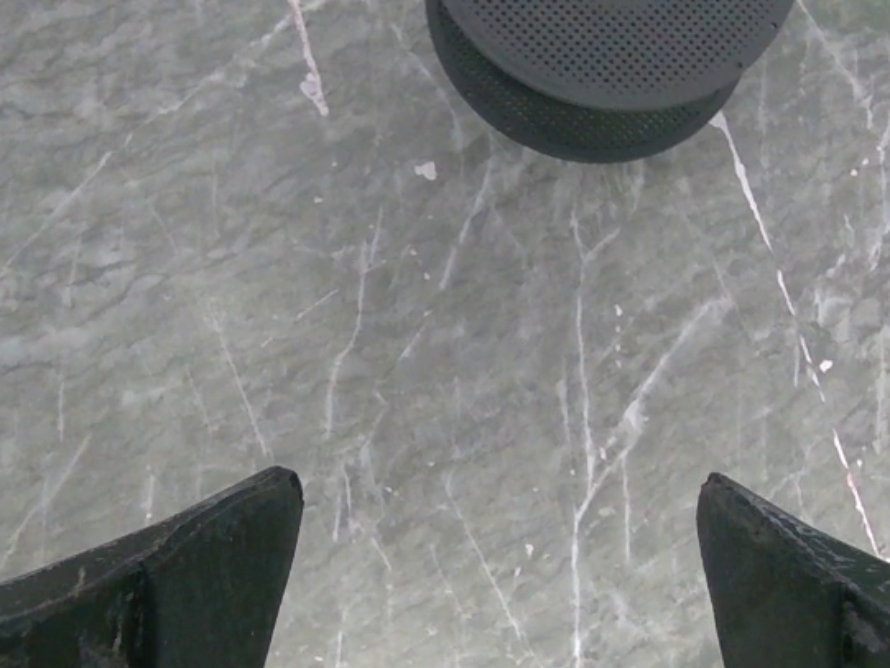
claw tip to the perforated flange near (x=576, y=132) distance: 29.5 centimeters
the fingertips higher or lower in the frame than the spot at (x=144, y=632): higher
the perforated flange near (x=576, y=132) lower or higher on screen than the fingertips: higher
